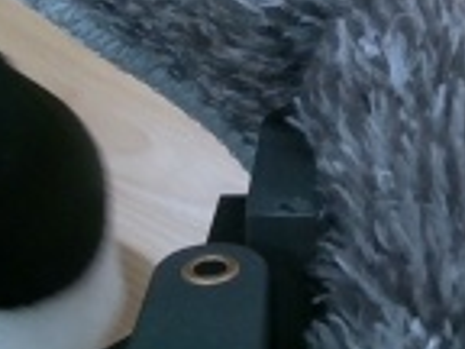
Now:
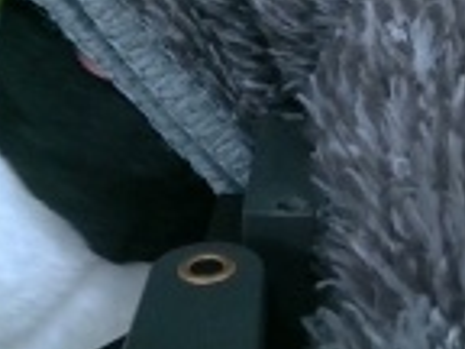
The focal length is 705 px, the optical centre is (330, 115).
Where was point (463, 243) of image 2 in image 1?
moved
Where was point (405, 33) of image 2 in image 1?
moved
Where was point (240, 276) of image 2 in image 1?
on the gripper
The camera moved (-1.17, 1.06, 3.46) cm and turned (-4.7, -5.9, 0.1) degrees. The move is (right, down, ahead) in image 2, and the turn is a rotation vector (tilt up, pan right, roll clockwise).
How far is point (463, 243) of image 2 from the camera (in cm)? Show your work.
Match in image 1: it moved, so can't triangulate
Depth ≈ 7.4 cm
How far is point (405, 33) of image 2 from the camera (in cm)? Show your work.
Match in image 1: it moved, so can't triangulate
Depth ≈ 8.7 cm
